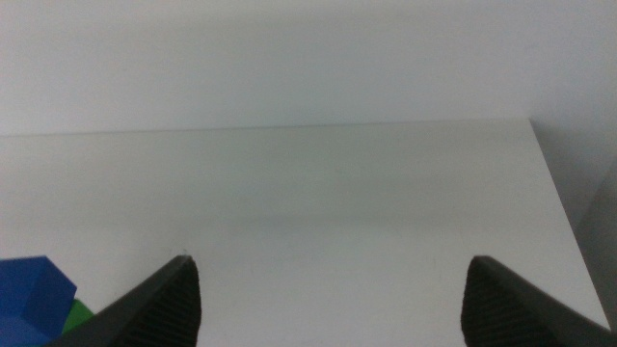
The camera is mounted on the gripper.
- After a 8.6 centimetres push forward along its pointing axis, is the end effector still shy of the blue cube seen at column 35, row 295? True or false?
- true
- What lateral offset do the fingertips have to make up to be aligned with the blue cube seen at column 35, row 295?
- 8.3 inches to the left to line up with the blue cube seen at column 35, row 295.
